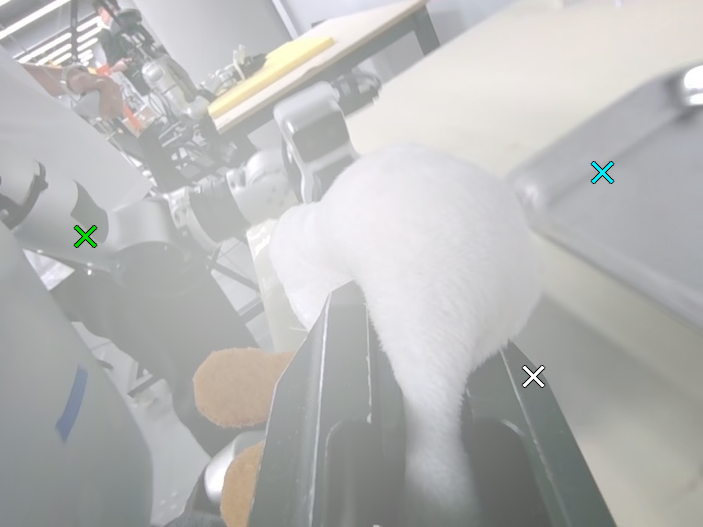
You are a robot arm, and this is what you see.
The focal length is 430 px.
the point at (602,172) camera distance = 32.6 centimetres.
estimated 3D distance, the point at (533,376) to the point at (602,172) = 32.3 centimetres.
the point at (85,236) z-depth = 35.7 centimetres.
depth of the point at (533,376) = 6.2 centimetres.
